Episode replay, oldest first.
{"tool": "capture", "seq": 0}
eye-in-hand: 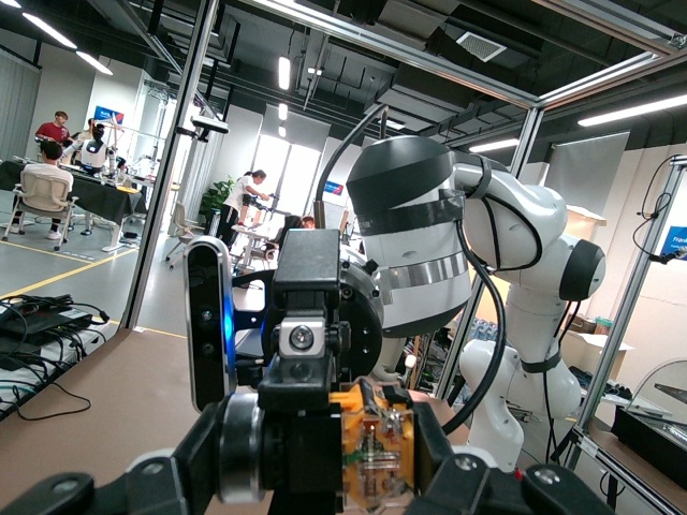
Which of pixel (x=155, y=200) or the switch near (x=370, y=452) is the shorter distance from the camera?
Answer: The switch near (x=370, y=452)
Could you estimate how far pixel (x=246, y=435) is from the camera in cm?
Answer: 13 centimetres
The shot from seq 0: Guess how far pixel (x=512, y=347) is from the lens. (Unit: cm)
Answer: 82 centimetres
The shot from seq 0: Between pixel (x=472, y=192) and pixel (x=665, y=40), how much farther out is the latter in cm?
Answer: 37 centimetres
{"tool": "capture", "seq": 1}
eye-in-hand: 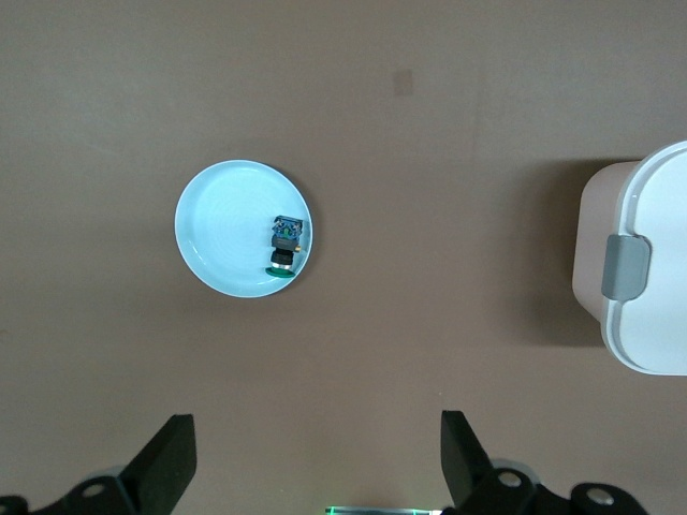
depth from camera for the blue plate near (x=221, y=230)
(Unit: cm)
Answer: 57 centimetres
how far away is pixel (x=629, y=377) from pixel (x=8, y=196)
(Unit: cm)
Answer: 91 centimetres
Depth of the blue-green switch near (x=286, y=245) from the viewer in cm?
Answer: 54 centimetres
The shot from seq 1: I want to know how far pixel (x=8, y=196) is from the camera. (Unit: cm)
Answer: 58 centimetres
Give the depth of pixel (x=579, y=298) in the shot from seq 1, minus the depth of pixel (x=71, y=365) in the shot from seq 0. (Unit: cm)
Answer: -52 centimetres
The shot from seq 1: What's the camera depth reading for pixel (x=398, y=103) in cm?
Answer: 52 centimetres
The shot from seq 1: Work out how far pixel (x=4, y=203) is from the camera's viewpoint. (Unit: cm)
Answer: 58 centimetres
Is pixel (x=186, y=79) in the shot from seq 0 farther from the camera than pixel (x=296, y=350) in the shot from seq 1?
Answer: Yes
